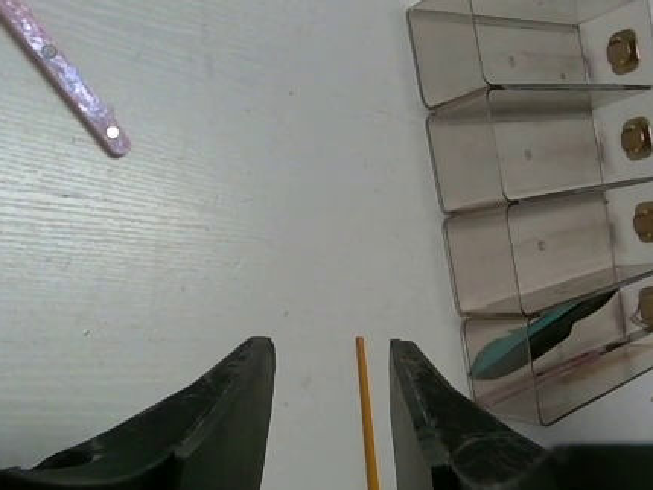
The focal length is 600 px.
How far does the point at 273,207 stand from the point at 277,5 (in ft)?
0.422

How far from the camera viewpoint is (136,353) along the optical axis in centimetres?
31.5

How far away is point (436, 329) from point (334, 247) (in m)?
0.105

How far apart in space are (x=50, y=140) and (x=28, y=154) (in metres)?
0.013

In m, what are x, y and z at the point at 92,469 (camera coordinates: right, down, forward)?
(-0.027, 0.026, 0.069)

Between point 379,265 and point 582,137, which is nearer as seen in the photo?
point 379,265

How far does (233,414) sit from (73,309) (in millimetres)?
228

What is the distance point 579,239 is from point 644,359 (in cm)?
12.1

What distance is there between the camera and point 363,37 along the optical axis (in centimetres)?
42.1

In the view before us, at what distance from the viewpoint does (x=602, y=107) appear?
0.562m

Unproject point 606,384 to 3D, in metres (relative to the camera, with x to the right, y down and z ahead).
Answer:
(0.223, 0.110, 0.458)

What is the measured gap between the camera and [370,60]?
42.4 cm

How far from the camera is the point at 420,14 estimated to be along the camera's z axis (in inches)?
17.18

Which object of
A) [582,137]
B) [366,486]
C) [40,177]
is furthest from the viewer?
[582,137]

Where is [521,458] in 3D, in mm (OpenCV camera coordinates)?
(25, 27, 73)

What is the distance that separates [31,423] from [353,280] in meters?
0.204

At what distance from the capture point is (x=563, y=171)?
535 mm

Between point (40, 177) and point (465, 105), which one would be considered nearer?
point (40, 177)

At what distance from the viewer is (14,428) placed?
0.919 feet

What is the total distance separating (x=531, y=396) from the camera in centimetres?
40.0

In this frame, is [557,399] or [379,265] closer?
[379,265]

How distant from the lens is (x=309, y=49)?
39.6cm

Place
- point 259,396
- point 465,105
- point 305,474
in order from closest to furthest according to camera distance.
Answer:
1. point 259,396
2. point 305,474
3. point 465,105
